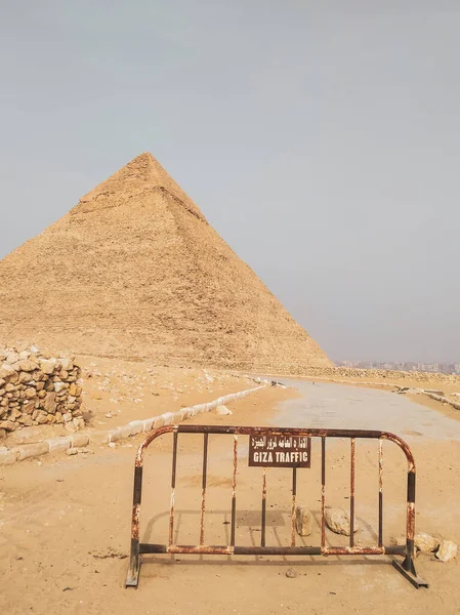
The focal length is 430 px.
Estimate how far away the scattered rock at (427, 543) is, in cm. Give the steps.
Opposite edges: (414, 543), (439, 543)
True span ≈ 20.5 cm
Apparent span = 439 - 414 = 25 px
Distance from the camera = focal length * true span / apparent span = 430 * 20.5 / 25 = 352.6 cm
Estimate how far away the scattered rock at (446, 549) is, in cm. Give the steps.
Opposite edges: (445, 539), (445, 562)
True span ≈ 18.3 cm
Apparent span = 562 - 539 = 23 px
Distance from the camera = focal length * true span / apparent span = 430 * 18.3 / 23 = 342.1 cm
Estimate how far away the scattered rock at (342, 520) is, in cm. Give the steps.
Opposite edges: (324, 516), (358, 527)
True span ≈ 32.6 cm
Apparent span = sqrt((358 - 324)^2 + (527 - 516)^2) = 36 px
Distance from the camera = focal length * true span / apparent span = 430 * 32.6 / 36 = 389.4 cm
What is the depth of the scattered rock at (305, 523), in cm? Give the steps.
Opposite edges: (304, 507), (302, 537)
True span ≈ 26.2 cm
Apparent span = sqrt((304 - 302)^2 + (537 - 507)^2) = 30 px
Distance from the camera = focal length * true span / apparent span = 430 * 26.2 / 30 = 375.5 cm
